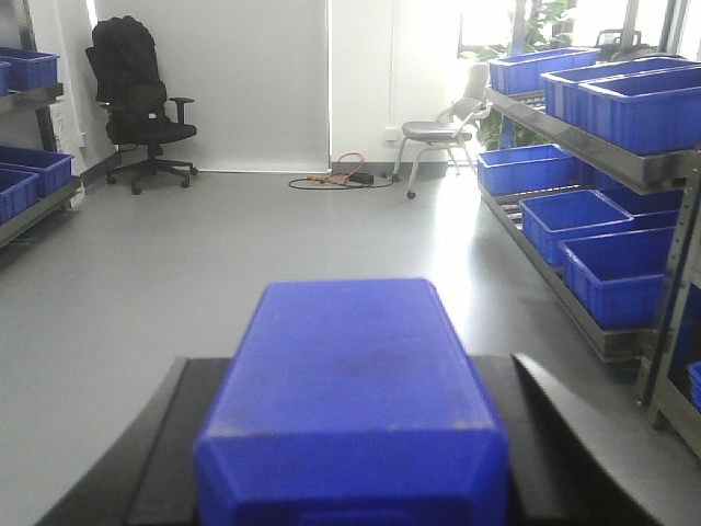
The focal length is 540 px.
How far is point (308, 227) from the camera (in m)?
3.023
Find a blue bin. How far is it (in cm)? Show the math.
Pixel: (352, 416)
Endpoints: (214, 402), (490, 402)
Size in pixels = 490 − 214 = 276 px
True size ≈ 3.8 cm
Depth = focal length × true size ÷ size in pixels = 540 × 3.8 ÷ 276 = 7.4 cm
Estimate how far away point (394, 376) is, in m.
0.080
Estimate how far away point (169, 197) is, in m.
3.539
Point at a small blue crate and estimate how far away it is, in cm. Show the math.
Pixel: (555, 218)
Endpoints: (529, 239), (607, 198)
Size in pixels = √((607 − 529)² + (239 − 198)²) = 88 px
True size ≈ 33.5 cm
Depth = focal length × true size ÷ size in pixels = 540 × 33.5 ÷ 88 = 205.6 cm
